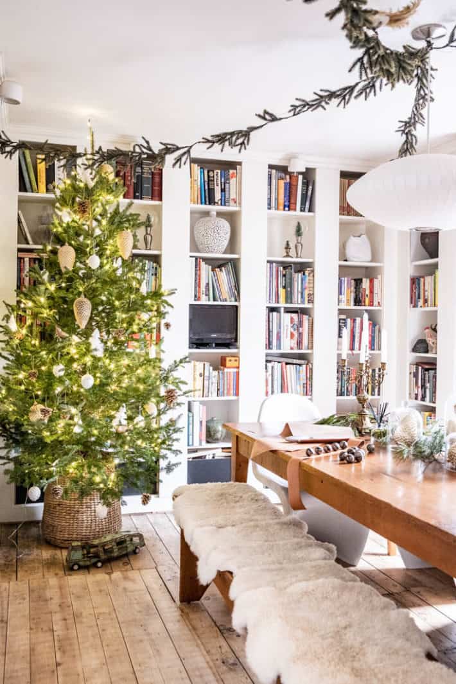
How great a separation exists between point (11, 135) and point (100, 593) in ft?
9.49

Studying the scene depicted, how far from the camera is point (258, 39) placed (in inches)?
109

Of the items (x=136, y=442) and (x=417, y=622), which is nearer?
(x=417, y=622)

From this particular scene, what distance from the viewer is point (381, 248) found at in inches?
191

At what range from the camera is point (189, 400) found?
4.55m

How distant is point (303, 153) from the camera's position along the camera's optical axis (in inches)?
179

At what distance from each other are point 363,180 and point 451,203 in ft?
1.15

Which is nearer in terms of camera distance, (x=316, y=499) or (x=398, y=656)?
(x=398, y=656)

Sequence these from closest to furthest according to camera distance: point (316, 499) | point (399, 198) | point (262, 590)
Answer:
point (262, 590), point (399, 198), point (316, 499)

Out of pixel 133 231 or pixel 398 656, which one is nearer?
pixel 398 656

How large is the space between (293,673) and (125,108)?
10.6 ft

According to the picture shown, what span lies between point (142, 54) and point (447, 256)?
8.05 ft

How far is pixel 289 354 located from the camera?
5.00 metres

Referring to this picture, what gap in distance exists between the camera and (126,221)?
368 cm

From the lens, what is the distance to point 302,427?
9.32 ft

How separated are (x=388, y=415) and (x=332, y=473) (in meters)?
0.74

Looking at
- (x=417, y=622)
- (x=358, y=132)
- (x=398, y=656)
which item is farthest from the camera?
(x=358, y=132)

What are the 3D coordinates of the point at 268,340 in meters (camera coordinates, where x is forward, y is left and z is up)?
(4.71, -0.31, 0.01)

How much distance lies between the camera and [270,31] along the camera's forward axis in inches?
106

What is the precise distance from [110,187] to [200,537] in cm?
216

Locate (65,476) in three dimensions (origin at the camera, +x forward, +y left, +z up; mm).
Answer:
(3619, 942, -780)

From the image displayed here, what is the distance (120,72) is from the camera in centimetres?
318

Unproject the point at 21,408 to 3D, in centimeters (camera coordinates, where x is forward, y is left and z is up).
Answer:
(340, 112, -36)
